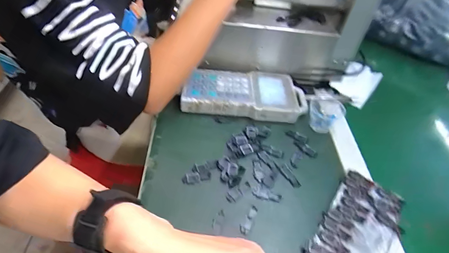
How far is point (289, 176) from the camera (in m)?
0.428
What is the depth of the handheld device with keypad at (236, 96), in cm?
53.3
